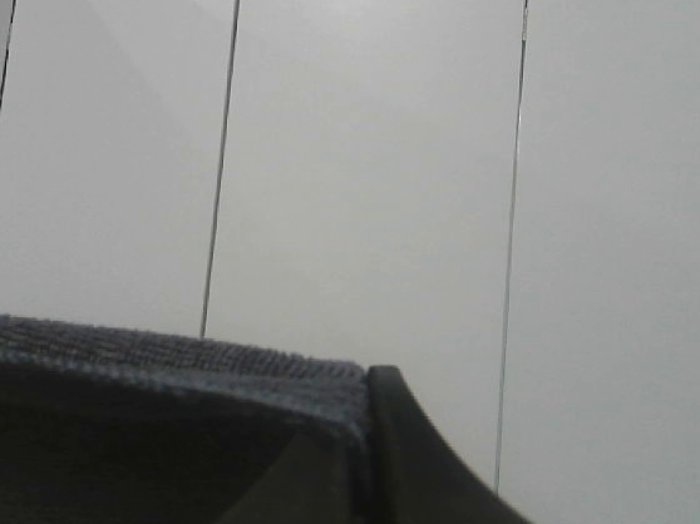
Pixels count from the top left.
How far off is the surface at [287, 461] from whoever took this picture (mm)? Leave out the unit.

84

How far does the camera sit from the surface at [461, 512] (mm)? Leave out the unit.

72

How far are the surface at [393, 446] and the surface at [398, 487] from each other (mm)? Leave out the unit.

10

Measure how far the surface at [463, 490] and the surface at [461, 512] are from each other. Measure in mm. Leave out the unit.

5

